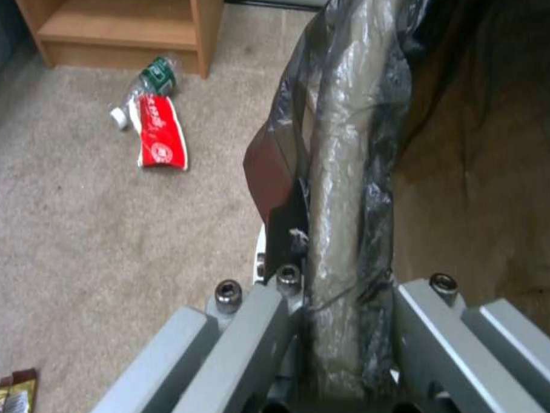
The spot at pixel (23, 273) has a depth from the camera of 0.445m.
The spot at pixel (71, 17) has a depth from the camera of 0.689m.
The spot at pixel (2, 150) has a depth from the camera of 0.563m.
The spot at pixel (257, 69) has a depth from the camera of 0.739m.
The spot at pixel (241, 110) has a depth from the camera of 0.656m.
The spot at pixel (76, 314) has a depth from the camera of 0.418m.
